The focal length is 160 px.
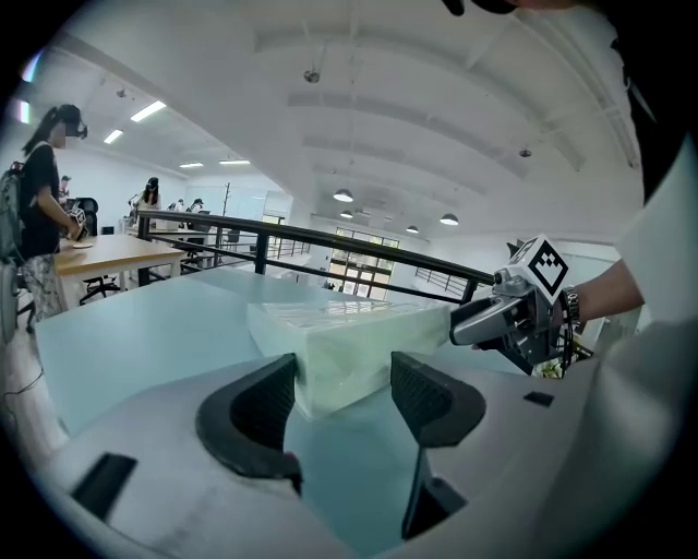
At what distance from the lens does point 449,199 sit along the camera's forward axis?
16.551ft

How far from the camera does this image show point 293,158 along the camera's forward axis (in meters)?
3.845

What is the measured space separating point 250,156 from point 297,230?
278.8cm

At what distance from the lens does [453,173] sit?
3.686 metres

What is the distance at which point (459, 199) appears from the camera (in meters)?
4.826

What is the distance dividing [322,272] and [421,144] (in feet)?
13.878

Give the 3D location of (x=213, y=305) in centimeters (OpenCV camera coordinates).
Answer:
(-37.5, 8.3, 38.7)

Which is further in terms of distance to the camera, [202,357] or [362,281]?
[362,281]

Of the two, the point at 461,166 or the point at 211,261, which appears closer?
the point at 211,261

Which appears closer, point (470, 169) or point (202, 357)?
point (202, 357)

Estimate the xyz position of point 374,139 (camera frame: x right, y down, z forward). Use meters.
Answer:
(0.707, -3.364, 3.320)

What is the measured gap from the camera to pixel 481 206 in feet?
14.696

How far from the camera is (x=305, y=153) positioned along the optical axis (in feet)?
14.244

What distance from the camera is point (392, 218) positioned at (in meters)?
7.111

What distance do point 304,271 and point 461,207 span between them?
22.743 feet

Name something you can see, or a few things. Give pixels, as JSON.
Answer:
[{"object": "box", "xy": [349, 340]}]

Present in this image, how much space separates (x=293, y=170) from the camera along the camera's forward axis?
13.553 ft

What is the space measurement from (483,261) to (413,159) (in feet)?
12.245
